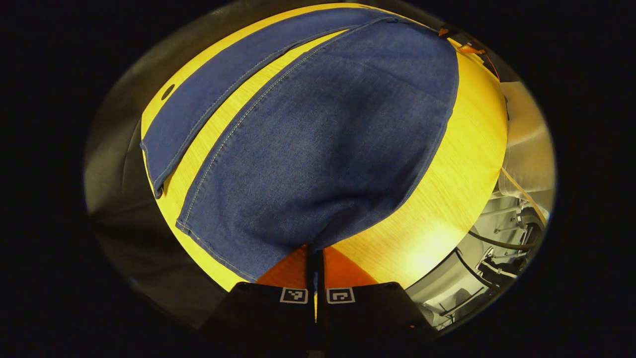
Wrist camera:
The jeans @ (318, 144) and the yellow bench @ (447, 174) sit about 12.2 centimetres from each other.
From the viewpoint of this photo, the spot at pixel (374, 277) is 11.5 centimetres away.
Along the camera's viewing axis, the jeans @ (318, 144) is 12.4 centimetres out.
